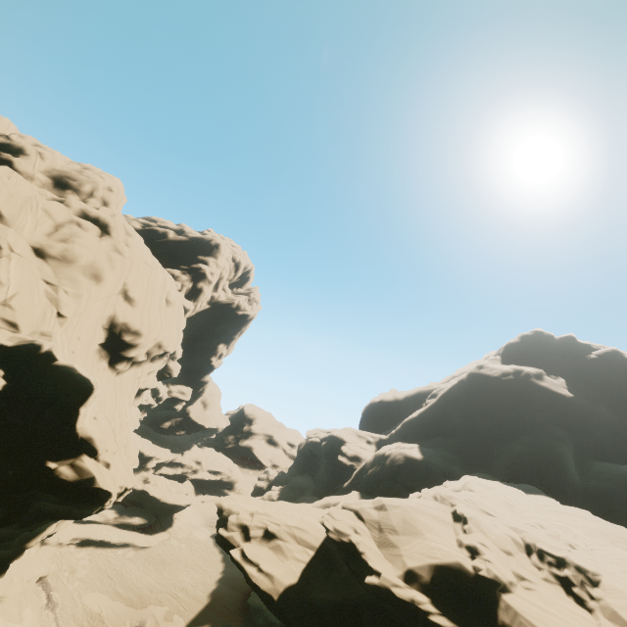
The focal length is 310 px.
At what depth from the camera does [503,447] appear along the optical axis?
4197cm

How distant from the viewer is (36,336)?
53.2ft

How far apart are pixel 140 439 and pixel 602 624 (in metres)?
51.0

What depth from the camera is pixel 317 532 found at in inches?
795

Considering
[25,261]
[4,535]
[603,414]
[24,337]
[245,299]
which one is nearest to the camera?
[24,337]

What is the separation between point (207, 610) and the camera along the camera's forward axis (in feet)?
107

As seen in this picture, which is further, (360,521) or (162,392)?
(162,392)

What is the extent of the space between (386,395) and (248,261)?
45994 millimetres

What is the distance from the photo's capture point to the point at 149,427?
6488 centimetres

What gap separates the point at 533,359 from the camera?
181ft

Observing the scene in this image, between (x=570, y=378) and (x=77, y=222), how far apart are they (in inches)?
2678

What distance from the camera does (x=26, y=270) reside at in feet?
63.0

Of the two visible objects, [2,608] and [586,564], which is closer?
[586,564]

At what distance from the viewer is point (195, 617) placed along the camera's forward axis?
3167cm

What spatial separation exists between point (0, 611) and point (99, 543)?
12178 mm

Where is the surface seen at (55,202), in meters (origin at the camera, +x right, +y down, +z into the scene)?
(-22.08, -9.51, 26.81)

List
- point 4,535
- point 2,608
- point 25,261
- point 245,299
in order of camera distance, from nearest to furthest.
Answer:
point 4,535, point 25,261, point 2,608, point 245,299

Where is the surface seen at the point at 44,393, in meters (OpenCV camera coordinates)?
(-11.96, 3.55, 13.94)

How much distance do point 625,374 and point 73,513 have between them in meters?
71.2

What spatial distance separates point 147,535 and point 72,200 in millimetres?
41194

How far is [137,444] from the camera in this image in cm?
3988

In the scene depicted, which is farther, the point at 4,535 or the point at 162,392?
the point at 162,392

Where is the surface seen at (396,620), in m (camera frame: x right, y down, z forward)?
(3.85, 14.29, 14.59)
